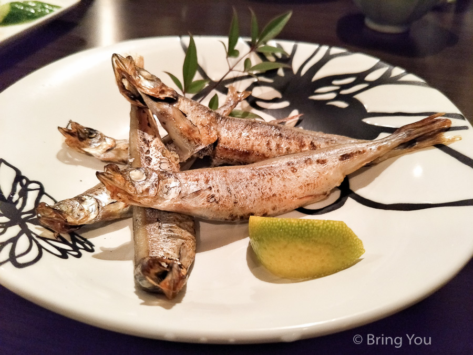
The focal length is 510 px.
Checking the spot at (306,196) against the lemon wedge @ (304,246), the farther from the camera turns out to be the spot at (306,196).
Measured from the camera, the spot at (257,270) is 189 mm away.
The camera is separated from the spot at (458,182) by 201 mm.
